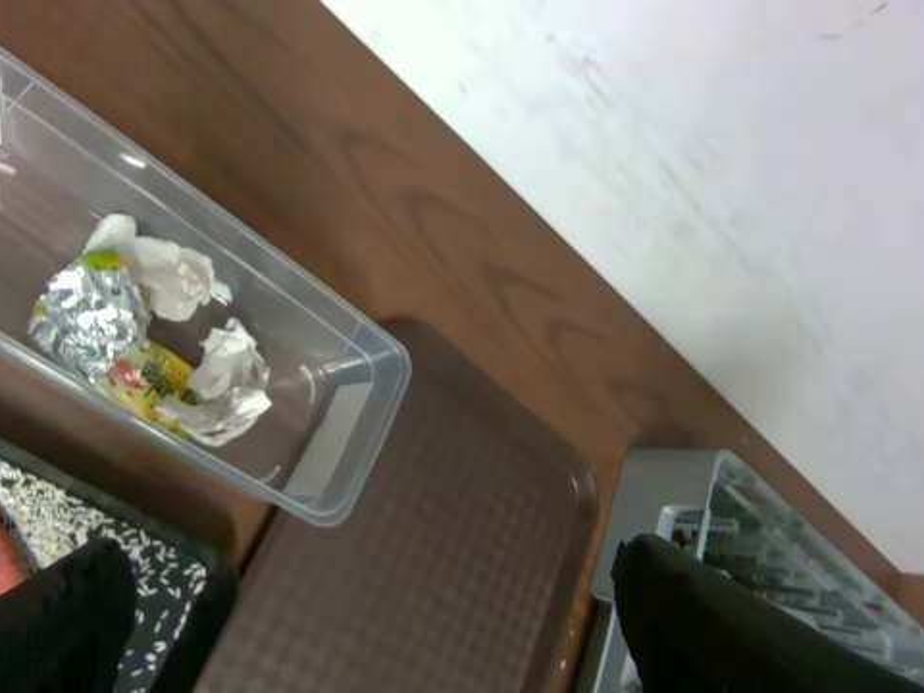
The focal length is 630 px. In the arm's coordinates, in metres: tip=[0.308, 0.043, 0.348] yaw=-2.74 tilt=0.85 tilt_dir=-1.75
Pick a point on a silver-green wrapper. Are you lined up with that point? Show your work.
Silver-green wrapper: at (89, 316)
Going straight down, the gripper lands at: (62, 507)
Gap right in the image ≈ -0.002 m
Gap up in the image ≈ 0.113 m
Image right, in the arm's axes = (cos(yaw), sin(yaw)) = (cos(-2.74), sin(-2.74)) = (-0.920, -0.391)
Image up, in the arm's axes = (-sin(yaw), cos(yaw)) = (0.391, -0.920)
Move = gap right × image right + gap up × image up = -0.002 × (-0.920, -0.391) + 0.113 × (0.391, -0.920) = (0.046, -0.103) m
New position = tip + move = (0.308, 0.043) + (0.046, -0.103) = (0.354, -0.060) m
Length of the move = √(0.046² + (-0.103)²) = 0.113 m
Lined up (within 0.02 m)? 0.113 ≥ 0.02, so no
